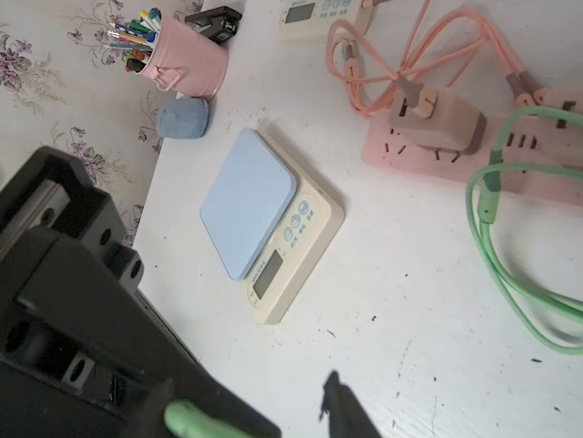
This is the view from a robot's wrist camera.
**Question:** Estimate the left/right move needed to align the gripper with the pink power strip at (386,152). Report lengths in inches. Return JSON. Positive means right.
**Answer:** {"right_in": 4.3}

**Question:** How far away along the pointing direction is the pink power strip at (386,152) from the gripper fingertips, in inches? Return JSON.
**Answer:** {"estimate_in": 8.8}

